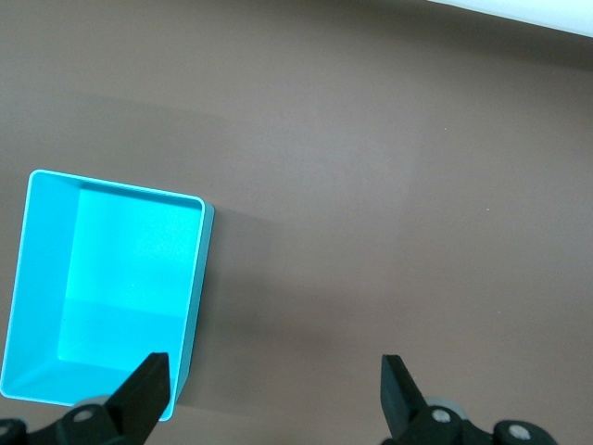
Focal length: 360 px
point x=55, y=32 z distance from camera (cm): 57.2
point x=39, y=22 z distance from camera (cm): 57.1
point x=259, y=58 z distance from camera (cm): 57.9
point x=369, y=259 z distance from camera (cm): 59.8
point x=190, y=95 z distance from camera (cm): 58.1
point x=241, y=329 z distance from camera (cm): 60.1
